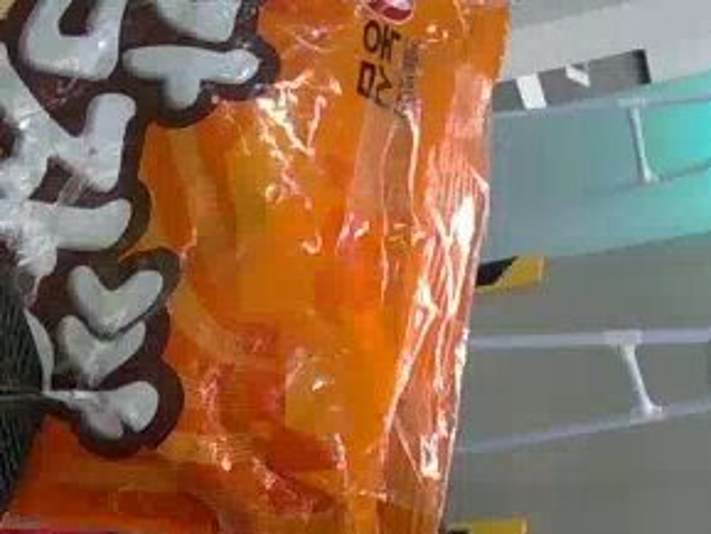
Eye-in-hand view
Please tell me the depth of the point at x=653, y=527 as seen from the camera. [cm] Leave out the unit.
133.0
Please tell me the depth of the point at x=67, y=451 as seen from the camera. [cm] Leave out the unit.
16.8
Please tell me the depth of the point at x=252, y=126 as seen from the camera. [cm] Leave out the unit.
19.4
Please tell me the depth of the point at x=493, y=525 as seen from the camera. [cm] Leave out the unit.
143.2
